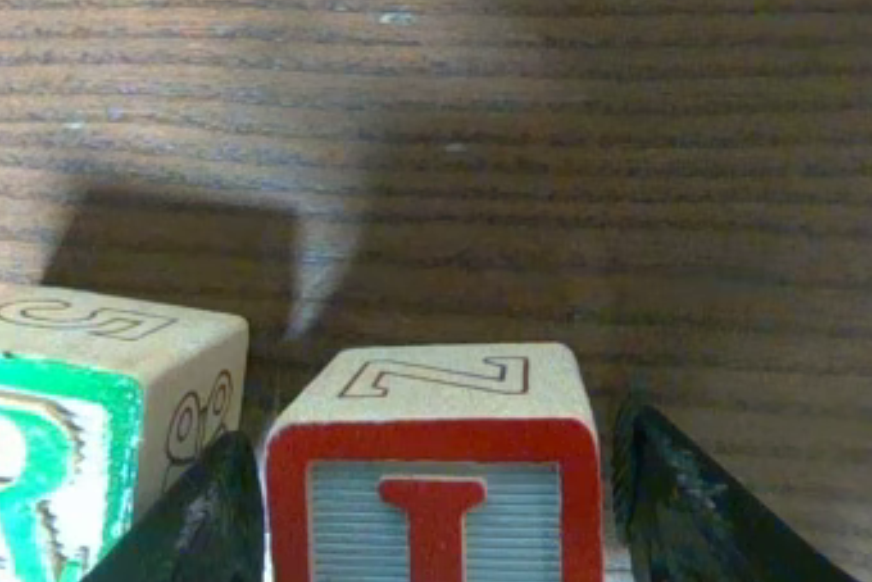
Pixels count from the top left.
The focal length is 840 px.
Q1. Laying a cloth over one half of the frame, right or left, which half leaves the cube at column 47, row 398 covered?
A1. left

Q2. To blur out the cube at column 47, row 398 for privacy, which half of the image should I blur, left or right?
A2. left

